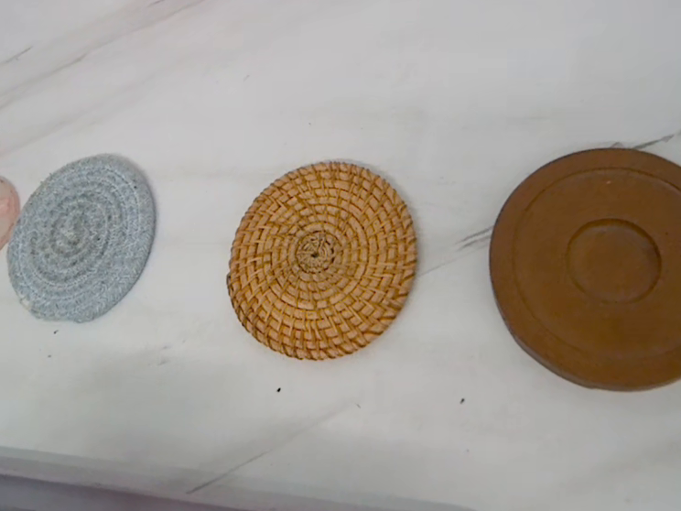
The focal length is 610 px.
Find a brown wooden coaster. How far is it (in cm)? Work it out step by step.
Position in the image: (621, 267)
Endpoints: (619, 149), (619, 389)
Span in the image = 389 - 149 = 240 px
True span ≈ 10.8 cm
Depth = focal length × true span / span in the image = 610 × 10.8 / 240 = 27.4 cm
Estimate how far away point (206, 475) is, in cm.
31.4
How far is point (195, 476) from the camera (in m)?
0.315
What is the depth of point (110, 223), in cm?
38.7
